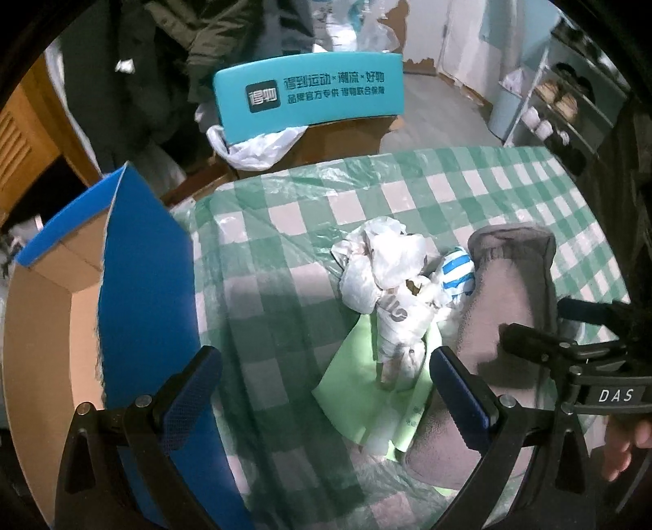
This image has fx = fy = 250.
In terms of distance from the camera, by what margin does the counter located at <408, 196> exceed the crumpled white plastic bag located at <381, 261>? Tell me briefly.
I'd say 7 cm.

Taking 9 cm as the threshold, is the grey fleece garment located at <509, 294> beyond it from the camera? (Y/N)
Y

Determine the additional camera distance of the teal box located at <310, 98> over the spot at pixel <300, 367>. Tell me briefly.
About 17 cm.

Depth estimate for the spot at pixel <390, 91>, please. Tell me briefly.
Its depth is about 37 cm.

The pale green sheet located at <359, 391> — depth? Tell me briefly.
I'd say 17 cm.

